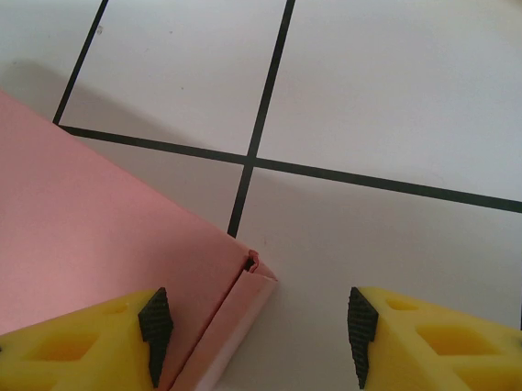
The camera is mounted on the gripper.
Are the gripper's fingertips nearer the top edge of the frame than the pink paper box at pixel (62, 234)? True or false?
False

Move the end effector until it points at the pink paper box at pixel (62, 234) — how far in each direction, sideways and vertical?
Left 59 mm; up 7 mm

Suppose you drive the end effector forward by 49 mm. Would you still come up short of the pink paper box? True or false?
False

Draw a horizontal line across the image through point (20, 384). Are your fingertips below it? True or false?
False

